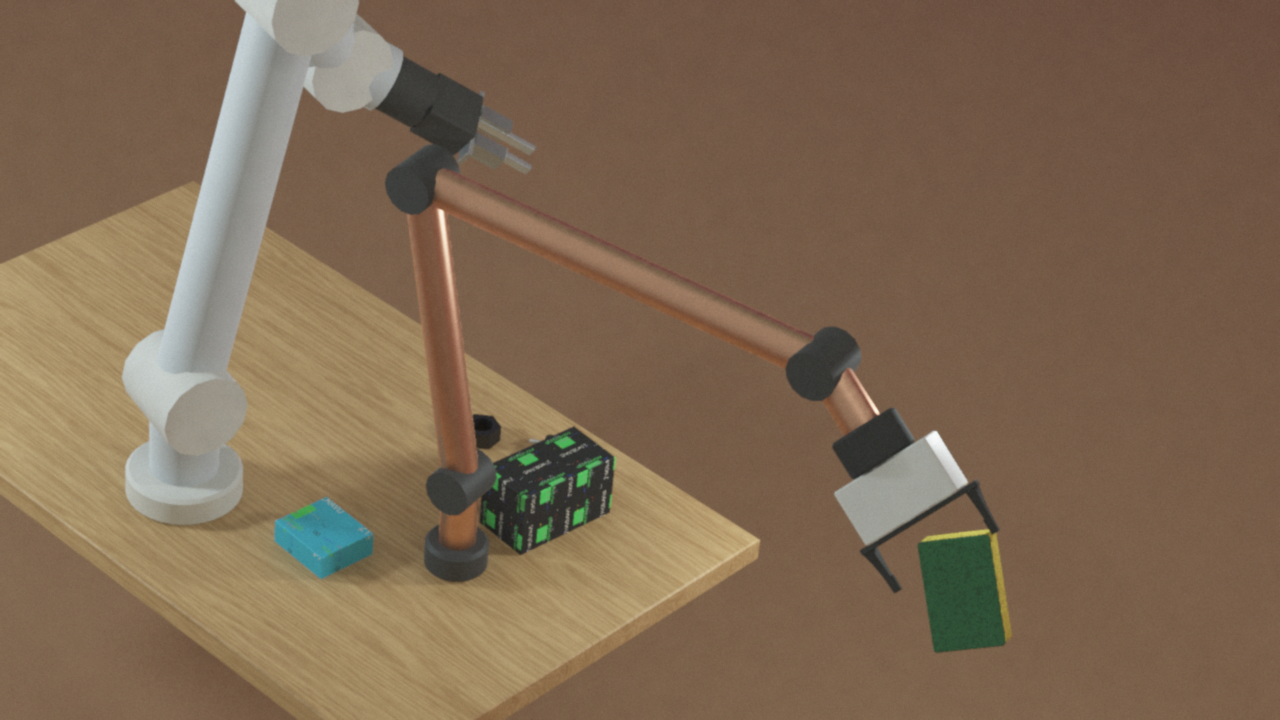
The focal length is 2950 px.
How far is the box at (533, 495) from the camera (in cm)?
324.5
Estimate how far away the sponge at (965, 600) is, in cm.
284.8
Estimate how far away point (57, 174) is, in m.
4.94
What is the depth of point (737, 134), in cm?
524.7
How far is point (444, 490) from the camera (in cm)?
310.9
